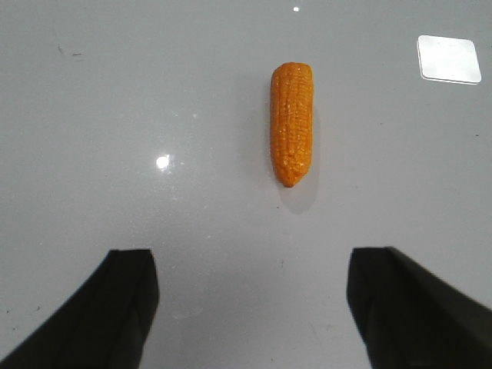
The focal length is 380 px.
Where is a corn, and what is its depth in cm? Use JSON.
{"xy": [290, 88], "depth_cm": 36.8}
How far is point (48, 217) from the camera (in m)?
0.340
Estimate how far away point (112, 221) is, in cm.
34.0
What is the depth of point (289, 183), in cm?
34.2
